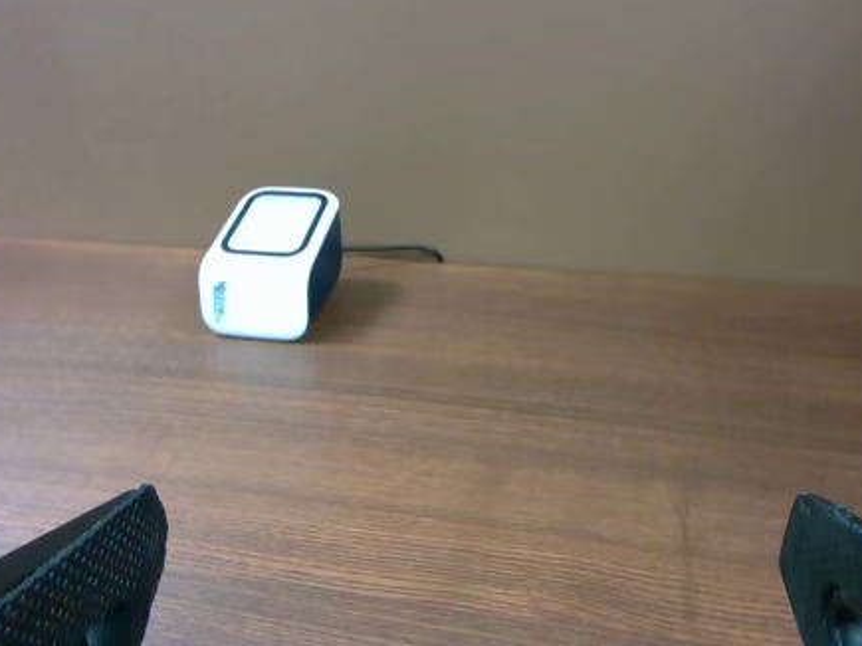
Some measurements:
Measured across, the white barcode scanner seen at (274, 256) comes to 10.7 cm.
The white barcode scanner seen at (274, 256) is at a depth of 49.2 cm.
